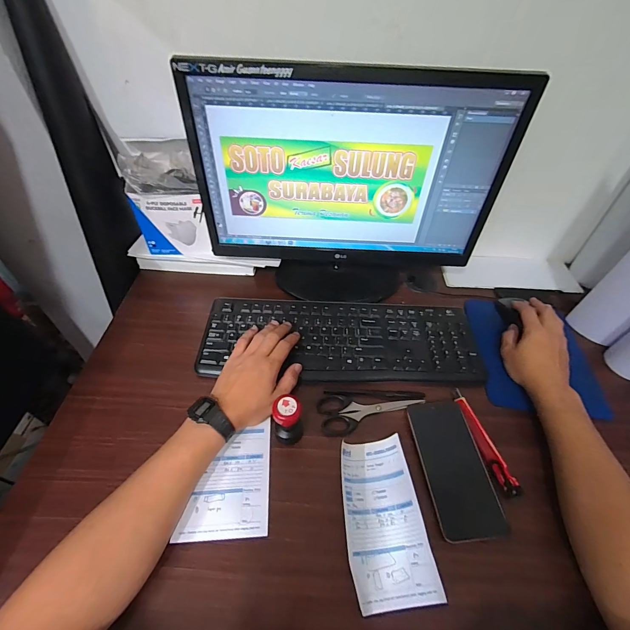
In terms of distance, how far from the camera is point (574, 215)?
60.9cm

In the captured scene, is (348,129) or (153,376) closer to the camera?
(348,129)

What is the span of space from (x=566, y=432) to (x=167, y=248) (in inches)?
26.12

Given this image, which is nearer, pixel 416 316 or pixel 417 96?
pixel 417 96

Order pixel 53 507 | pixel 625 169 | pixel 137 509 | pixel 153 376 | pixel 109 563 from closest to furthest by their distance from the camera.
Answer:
pixel 109 563 < pixel 137 509 < pixel 53 507 < pixel 153 376 < pixel 625 169

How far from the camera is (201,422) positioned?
38.9cm

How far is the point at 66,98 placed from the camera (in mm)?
471

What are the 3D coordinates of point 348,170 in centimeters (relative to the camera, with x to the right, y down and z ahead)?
(4.7, -20.3, 45.4)

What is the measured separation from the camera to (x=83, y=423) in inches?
16.91

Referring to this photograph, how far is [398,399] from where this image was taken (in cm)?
47.3

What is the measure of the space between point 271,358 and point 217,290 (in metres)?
0.293

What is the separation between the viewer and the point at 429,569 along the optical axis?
0.332m

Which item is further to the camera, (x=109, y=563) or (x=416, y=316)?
(x=416, y=316)

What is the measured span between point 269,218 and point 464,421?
1.355 feet

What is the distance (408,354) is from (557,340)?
0.731ft

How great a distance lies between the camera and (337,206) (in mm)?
494

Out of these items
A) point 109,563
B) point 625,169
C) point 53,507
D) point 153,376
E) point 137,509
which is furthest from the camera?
point 625,169

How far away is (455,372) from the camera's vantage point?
495 millimetres

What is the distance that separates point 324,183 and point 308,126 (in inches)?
3.05

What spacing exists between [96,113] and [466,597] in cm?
80.2

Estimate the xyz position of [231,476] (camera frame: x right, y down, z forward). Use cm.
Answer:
(-10.4, 19.9, 40.1)

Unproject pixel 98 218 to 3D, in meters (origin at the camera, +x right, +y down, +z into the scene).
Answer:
(-0.383, -0.171, 0.573)

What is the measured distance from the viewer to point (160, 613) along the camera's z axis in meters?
0.324
